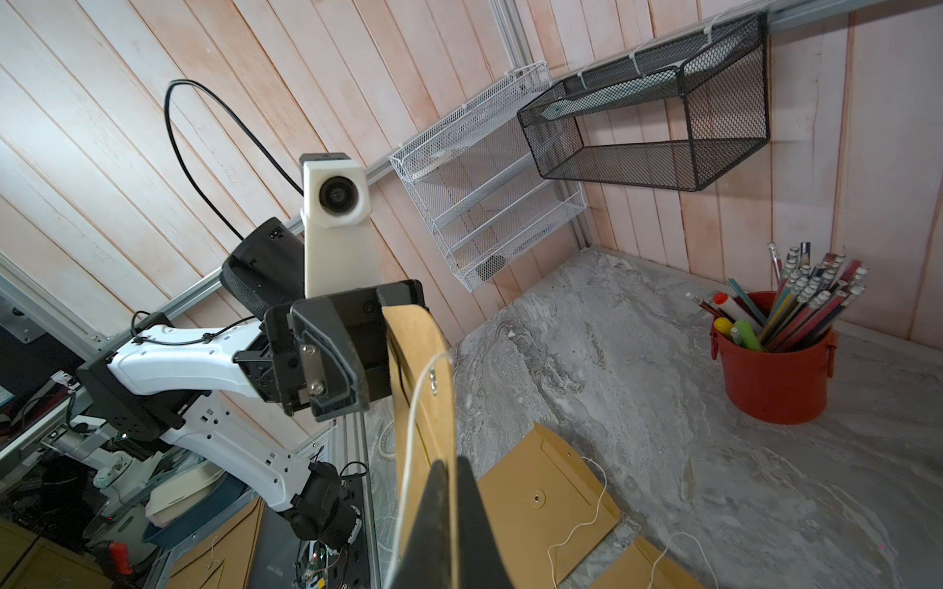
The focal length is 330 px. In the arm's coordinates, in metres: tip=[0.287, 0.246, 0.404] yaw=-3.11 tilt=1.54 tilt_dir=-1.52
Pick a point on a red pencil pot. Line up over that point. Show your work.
Red pencil pot: at (772, 377)
Going straight down, the gripper lands at: (454, 478)
Error right in the picture ≈ 0.233 m
Error up in the picture ≈ 0.218 m
Picture right, in the arm's axes = (cos(yaw), sin(yaw)) = (cos(-3.11), sin(-3.11)) = (-1.000, -0.032)
Picture up, in the arm's axes = (-sin(yaw), cos(yaw)) = (0.032, -1.000)
Move = error right × picture right + error up × picture up = 0.233 × (-1.000, -0.032) + 0.218 × (0.032, -1.000) = (-0.226, -0.225) m
Target = tip + move = (0.287, 0.246) + (-0.226, -0.225) = (0.061, 0.021) m
Distance to move = √((-0.226)² + (-0.225)²) = 0.319 m
Already lined up (within 0.02 m)? 0.319 ≥ 0.02, so no
